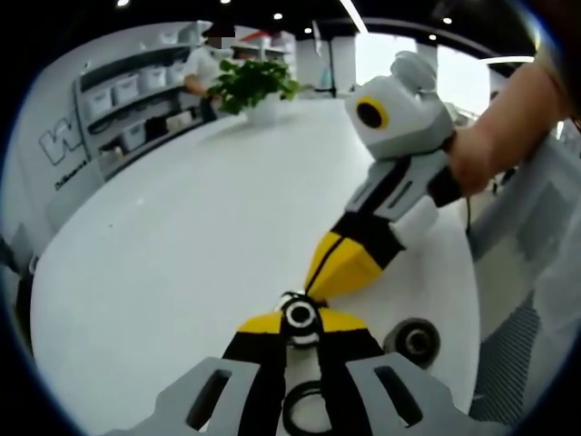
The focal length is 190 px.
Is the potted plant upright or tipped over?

Upright

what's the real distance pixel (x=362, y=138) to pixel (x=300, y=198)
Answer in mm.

133

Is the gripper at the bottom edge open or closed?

It is nearly closed, with its yellow tips around a small round metal part.

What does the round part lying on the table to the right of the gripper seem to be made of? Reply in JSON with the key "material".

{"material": "metal"}

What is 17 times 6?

17 times 6 is 102.

